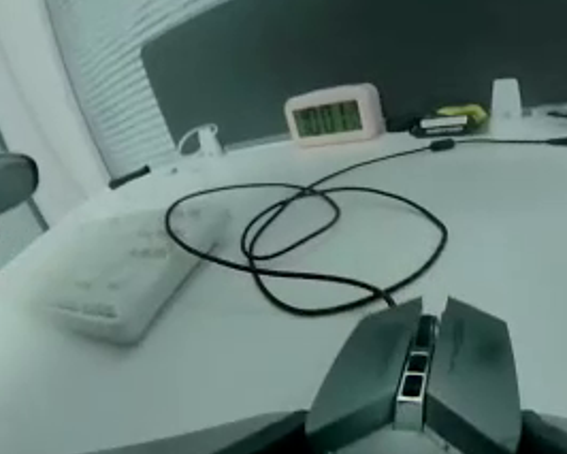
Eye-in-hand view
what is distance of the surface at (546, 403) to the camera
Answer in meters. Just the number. 0.081
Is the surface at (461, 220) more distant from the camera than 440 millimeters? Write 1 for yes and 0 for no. 0
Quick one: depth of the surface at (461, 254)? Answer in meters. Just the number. 0.170
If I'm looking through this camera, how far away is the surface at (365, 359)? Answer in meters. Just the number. 0.097
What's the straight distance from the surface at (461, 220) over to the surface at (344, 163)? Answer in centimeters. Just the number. 20.4
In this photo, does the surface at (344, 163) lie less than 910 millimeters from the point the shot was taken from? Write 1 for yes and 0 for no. 1
